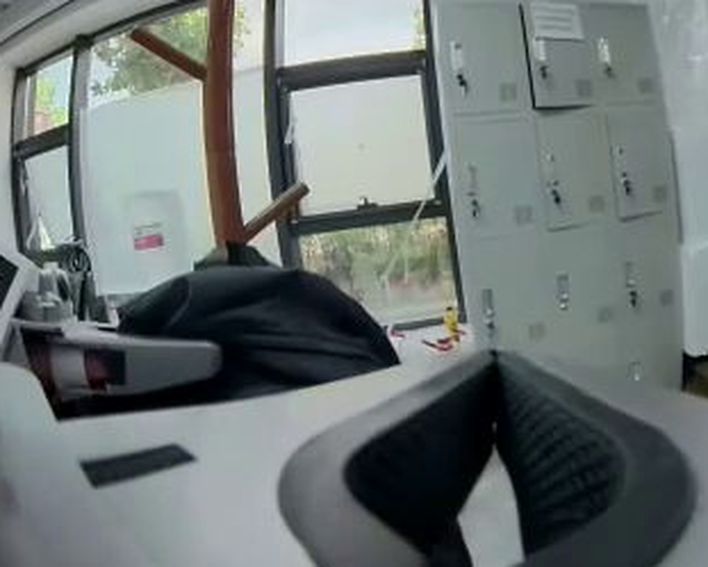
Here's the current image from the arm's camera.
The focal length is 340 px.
Camera distance of the surface at [308, 135] (feet)? No need to be exact.

6 ft

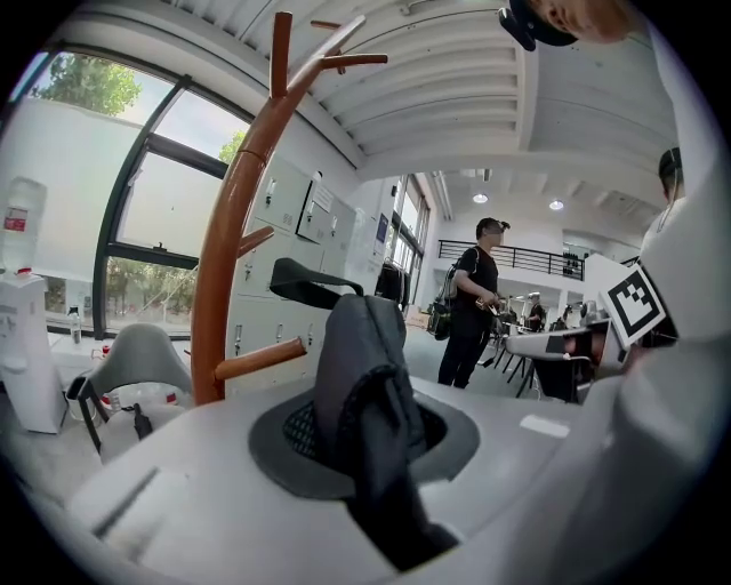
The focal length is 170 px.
Camera distance of the surface at [321, 175] (feet)? No need to be exact.

4 ft

